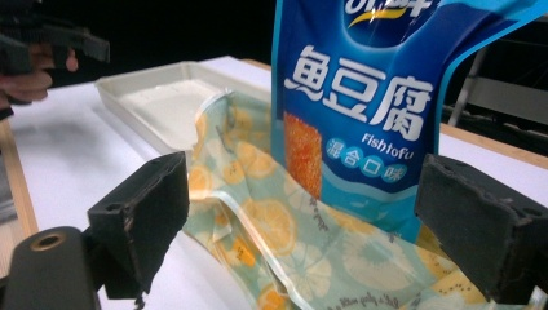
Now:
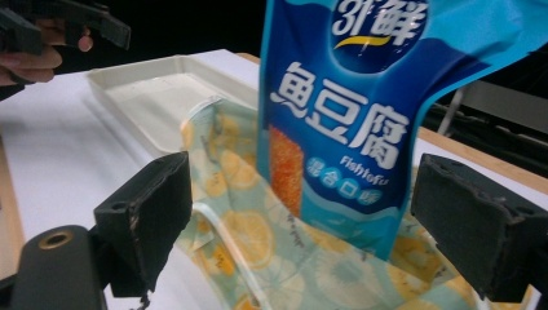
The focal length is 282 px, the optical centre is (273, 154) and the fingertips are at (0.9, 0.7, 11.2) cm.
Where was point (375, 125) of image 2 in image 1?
[396, 98]
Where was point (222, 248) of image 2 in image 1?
[242, 240]
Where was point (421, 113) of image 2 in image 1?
[447, 76]
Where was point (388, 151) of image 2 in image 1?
[412, 122]
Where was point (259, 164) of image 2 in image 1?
[274, 154]
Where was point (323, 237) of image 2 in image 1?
[348, 219]
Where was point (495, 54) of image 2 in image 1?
[521, 10]
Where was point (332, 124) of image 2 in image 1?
[351, 102]
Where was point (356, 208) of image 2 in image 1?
[380, 187]
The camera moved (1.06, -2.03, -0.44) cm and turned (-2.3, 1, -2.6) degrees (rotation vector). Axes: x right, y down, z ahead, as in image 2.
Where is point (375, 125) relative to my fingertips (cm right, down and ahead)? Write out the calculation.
In image 1: (396, 98)
Lens distortion: small
Corrected for the turn = (396, 98) rotated by (2.3, -1, 2.6) degrees = (394, 92)
Shift in y = 92 - 125 = -33 px
Pixels from centre = 92 - 154 = -62 px
Depth = (focal length * move down - pixels from centre * move ahead) / shift = (282 * (-2.03) - (-62) * (-0.44)) / (-33) = (-572.46 - 27.28) / (-33) = -599.74 / (-33) = 18.2 cm
Right of the camera = (x - centre x) * depth / focal length = (375 - 273) * 18.2 / 282 = 6.6 cm
Down from the camera = (y - centre y) * depth / focal length = (125 - 154) * 18.2 / 282 = -1.9 cm
From the fingertips = (right, down, depth) - fingertips = (6.6, -1.9, 18.2) - (0.9, 0.7, 11.2) = (5.7, -2.6, 7.0) cm
Between the fingers? no
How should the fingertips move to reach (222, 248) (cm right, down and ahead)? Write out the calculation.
In image 1: (242, 240)
Lens distortion: small
Corrected for the turn = (242, 240) rotated by (2.3, -1, 2.6) degrees = (234, 226)
Shift in y = 226 - 248 = -22 px
Pixels from centre = 226 - 154 = 72 px
Depth = (focal length * move down - pixels from centre * move ahead) / shift = (282 * (-2.03) - 72 * (-0.44)) / (-22) = (-572.46 - (-31.68)) / (-22) = -540.78 / (-22) = 24.6 cm
Right of the camera = (x - centre x) * depth / focal length = (222 - 273) * 24.6 / 282 = -4.4 cm
Down from the camera = (y - centre y) * depth / focal length = (248 - 154) * 24.6 / 282 = 8.2 cm
From the fingertips = (right, down, depth) - fingertips = (-4.4, 8.2, 24.6) - (0.9, 0.7, 11.2) = (-5.3, 7.5, 13.4) cm
Between the fingers? no
